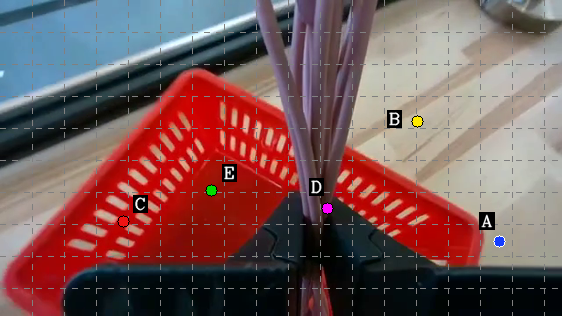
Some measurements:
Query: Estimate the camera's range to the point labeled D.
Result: The camera is 8.8 centimeters from the point labeled D.
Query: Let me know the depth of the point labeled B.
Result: Depth: 20.8 centimeters.
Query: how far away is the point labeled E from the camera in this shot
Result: 16.7 centimeters, roughly.
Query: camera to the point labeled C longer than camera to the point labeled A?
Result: No.
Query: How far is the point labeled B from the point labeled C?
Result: It's about 19.9 centimeters.
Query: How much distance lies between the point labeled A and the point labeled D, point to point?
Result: Roughly 15.9 centimeters in a straight line.
